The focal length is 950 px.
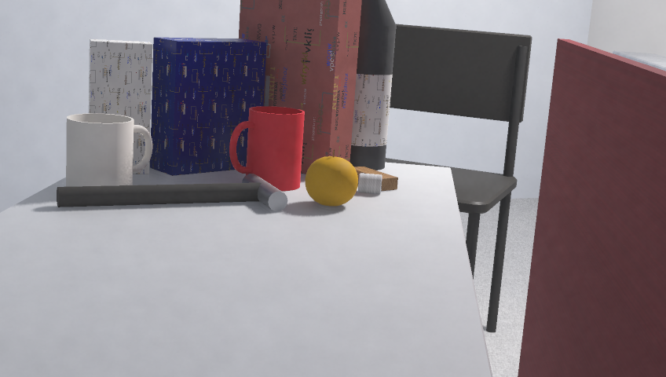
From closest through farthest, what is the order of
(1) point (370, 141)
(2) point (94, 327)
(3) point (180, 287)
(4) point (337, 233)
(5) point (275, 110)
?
1. (2) point (94, 327)
2. (3) point (180, 287)
3. (4) point (337, 233)
4. (5) point (275, 110)
5. (1) point (370, 141)

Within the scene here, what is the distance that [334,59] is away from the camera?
140.8 cm

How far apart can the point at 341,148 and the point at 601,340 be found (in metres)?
0.545

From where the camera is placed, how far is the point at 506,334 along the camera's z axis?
2.727m

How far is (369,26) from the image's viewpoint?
1481 mm

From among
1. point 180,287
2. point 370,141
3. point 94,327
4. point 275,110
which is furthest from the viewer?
point 370,141

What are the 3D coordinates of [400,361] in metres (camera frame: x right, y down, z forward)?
(0.054, 0.139, 0.761)

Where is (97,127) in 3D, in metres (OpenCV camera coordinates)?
(-0.303, -0.078, 1.219)

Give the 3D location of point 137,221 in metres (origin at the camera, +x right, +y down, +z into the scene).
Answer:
(-0.233, 0.040, 1.125)

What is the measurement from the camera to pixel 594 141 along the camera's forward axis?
1.190 meters

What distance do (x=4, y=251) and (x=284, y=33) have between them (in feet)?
2.066

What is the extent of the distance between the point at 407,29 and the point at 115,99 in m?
1.466

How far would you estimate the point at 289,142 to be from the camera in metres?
1.330

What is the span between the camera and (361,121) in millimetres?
1513

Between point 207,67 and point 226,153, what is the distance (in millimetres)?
137

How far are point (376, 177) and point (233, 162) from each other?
0.672 feet

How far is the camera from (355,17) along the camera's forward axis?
142.6cm

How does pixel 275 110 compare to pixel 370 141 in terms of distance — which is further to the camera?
pixel 370 141

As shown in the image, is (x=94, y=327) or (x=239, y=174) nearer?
(x=94, y=327)

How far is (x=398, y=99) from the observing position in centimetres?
272.8

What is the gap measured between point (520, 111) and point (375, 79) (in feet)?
3.899

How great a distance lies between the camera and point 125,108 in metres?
1.358

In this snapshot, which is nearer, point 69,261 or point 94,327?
point 94,327
